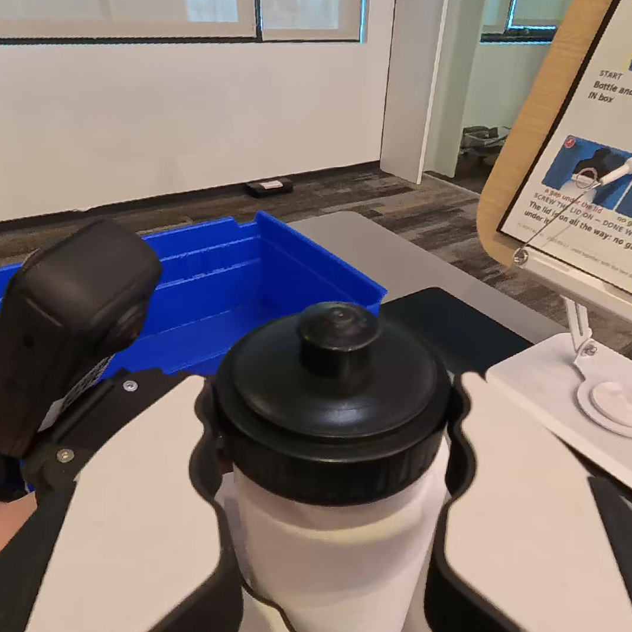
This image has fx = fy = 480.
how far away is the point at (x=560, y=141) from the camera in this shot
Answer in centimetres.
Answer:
38.5 cm, roughly.
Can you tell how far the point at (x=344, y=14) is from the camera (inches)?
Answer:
About 127.3 in from the camera.
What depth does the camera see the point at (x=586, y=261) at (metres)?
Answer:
Maybe 0.354 m.
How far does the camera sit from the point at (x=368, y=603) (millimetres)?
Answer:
144 mm or so.
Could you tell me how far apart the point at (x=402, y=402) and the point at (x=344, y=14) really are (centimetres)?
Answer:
That's roughly 357.8 cm.
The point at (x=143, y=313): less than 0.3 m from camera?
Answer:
yes
